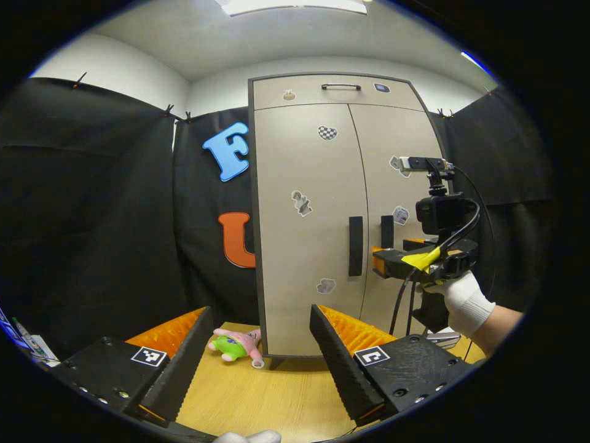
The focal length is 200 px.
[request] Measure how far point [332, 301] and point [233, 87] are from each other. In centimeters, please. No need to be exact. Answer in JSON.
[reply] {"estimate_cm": 190}
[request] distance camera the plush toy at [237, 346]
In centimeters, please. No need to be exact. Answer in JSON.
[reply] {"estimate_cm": 58}
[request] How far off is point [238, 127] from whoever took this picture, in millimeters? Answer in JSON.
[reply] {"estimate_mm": 968}
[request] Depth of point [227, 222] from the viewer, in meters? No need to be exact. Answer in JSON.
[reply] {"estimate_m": 0.98}
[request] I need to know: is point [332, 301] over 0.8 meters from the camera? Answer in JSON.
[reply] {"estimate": false}
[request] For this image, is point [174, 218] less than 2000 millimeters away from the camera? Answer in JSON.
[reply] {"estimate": true}
